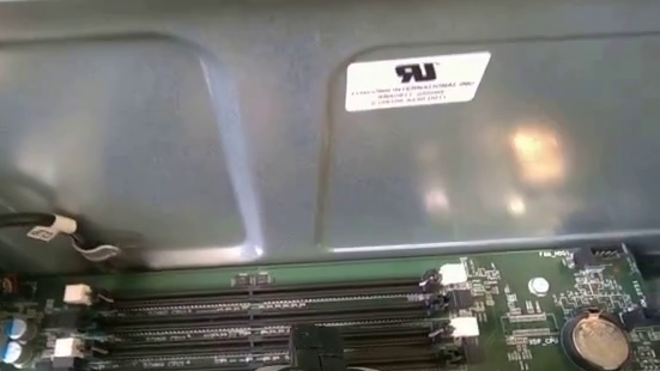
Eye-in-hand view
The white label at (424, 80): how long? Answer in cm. 3.0
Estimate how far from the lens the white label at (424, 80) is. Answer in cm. 10.4
